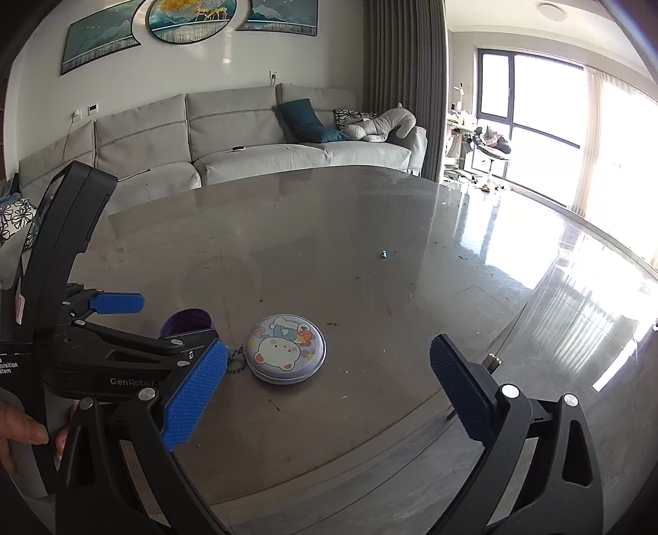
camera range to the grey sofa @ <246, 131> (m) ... 1.546
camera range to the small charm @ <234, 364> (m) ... 0.164
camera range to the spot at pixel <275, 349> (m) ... 0.161
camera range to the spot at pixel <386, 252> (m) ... 0.300
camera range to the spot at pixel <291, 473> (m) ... 0.102
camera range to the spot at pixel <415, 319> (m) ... 0.204
